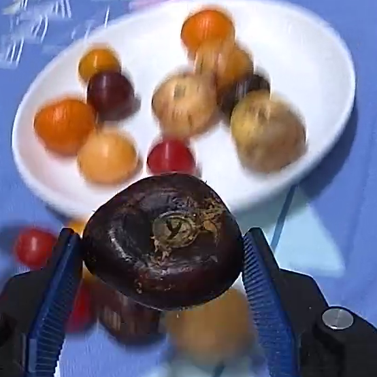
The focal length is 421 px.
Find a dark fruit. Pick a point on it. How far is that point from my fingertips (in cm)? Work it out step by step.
Where the fingertips would meet: pixel (167, 248), depth ≈ 12.9 cm
Dark fruit: pixel (165, 252), depth ≈ 11.2 cm
Forward = object depth - fingertip depth = 11.2 - 12.9 = -1.7 cm
Right of the fingertips ≈ -0.1 cm
Down from the fingertips ≈ -0.4 cm
Total distance = √(forward² + right² + down²) = √((-1.7)² + (-0.1)² + (-0.4)²) = 1.7 cm
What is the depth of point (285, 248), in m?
0.222
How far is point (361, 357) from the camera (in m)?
0.063
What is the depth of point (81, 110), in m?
0.294
